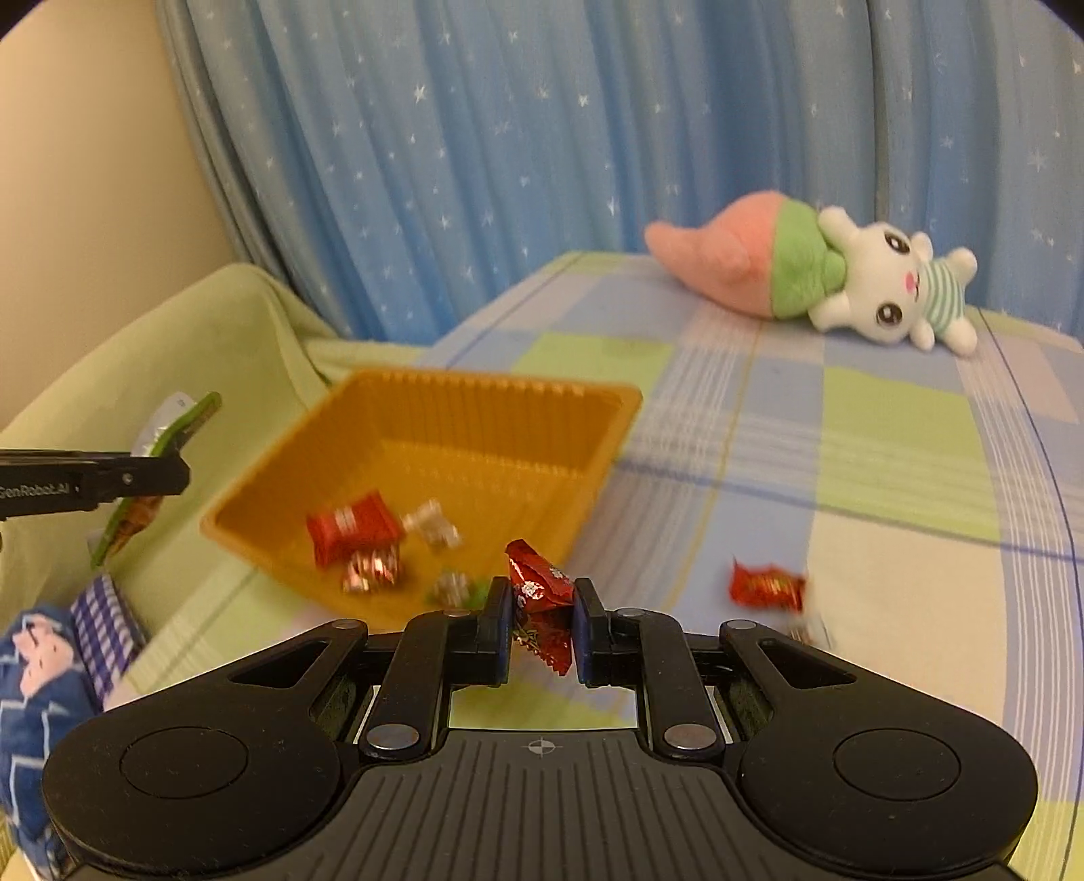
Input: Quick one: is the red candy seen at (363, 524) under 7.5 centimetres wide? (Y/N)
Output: Y.
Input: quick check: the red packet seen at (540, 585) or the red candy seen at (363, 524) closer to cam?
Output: The red packet.
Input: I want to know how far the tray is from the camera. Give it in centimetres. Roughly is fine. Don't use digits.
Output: Forty centimetres.
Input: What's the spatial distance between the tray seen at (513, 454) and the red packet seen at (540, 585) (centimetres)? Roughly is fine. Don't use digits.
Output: Twenty-seven centimetres.
